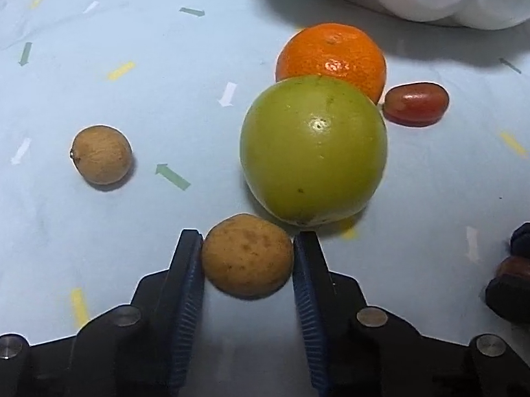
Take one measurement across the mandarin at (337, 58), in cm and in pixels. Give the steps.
True size ~ 4.2 cm
Opposite edges: (284, 46), (386, 69)
Apparent size = sqrt((386 - 284)**2 + (69 - 46)**2) = 105 px
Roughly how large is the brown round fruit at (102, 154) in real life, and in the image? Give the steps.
True size ~ 2.3 cm
Opposite edges: (86, 128), (118, 181)
Apparent size = sqrt((118 - 86)**2 + (181 - 128)**2) = 62 px
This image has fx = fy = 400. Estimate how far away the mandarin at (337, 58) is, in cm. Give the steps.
Distance from the camera = focal length * true size / apparent size = 400 * 4.2 / 105 = 16.0 cm
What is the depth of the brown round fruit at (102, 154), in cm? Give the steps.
Distance from the camera = focal length * true size / apparent size = 400 * 2.3 / 62 = 14.8 cm
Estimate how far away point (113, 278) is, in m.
0.122
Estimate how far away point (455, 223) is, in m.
0.134
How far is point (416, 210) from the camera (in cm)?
13.9
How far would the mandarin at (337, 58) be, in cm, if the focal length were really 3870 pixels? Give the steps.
Distance from the camera = focal length * true size / apparent size = 3870 * 4.2 / 105 = 154.8 cm
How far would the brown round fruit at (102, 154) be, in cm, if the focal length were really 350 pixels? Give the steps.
Distance from the camera = focal length * true size / apparent size = 350 * 2.3 / 62 = 13.0 cm
